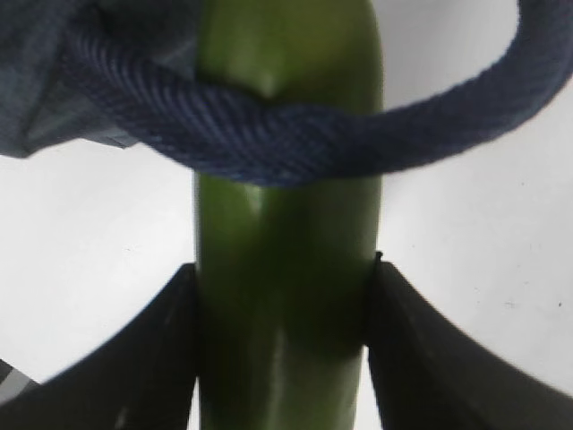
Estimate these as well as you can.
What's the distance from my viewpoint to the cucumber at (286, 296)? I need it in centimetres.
Roughly 9.6 centimetres from the viewpoint.

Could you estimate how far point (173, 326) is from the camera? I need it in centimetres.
Close to 8.6 centimetres.

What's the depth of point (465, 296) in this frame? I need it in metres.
About 0.301 metres from the camera.

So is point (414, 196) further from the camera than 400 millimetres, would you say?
Nope

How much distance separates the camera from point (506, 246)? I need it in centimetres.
29.5 centimetres or so.

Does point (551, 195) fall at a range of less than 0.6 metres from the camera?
Yep

